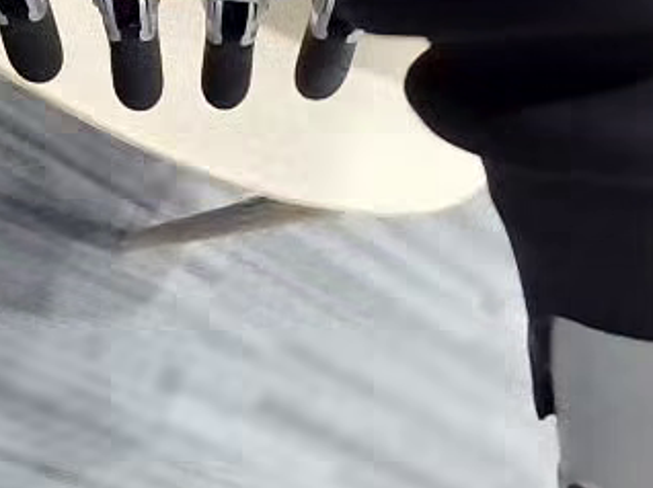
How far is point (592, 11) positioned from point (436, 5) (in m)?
0.011

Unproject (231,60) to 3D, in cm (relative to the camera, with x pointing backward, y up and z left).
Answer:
(-15.0, 4.6, 2.4)

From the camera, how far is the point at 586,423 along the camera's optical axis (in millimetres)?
73

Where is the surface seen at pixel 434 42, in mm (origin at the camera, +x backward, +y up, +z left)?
(-55, 18, -9)

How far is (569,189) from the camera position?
0.179 feet

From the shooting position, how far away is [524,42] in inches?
1.85

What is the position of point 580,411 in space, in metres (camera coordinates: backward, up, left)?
(-0.072, -0.018, -0.027)

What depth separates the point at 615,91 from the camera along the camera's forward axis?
0.044m

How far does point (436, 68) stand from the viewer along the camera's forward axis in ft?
0.185

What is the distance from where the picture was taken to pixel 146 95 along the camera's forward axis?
0.138 metres

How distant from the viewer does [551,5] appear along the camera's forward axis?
4.3 centimetres

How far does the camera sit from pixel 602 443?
73 mm

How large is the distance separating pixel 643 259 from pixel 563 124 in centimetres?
1.5

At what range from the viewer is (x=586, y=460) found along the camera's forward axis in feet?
0.250
